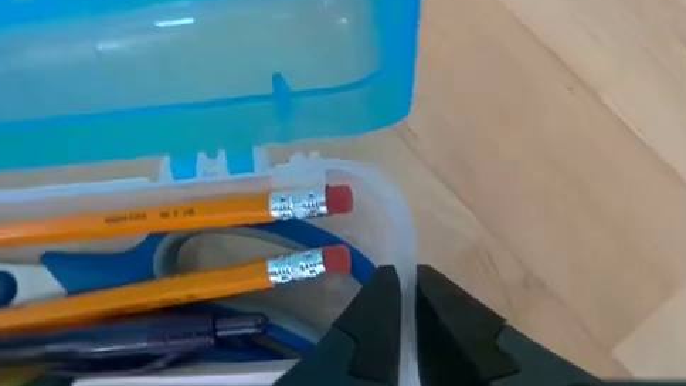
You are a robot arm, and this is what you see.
Q: Estimate how far from the lens the point at (434, 193) is. Answer in centimetres. Just the number.
A: 13.3
Q: Find the distance between the point at (576, 277) and the camera. Answer in centimetres. Just the number.
A: 12.5
Q: How far is the point at (576, 277) located from the point at (613, 188)? Answer in centimetres. Just the number.
A: 2.7
Q: Which is farther from the spot the photo was taken from, the point at (613, 188) or the point at (29, 30)?
A: point at (29, 30)
Q: How far is the point at (642, 100) from where the picture was taken? Answer in centimetres. Just the number.
A: 12.5
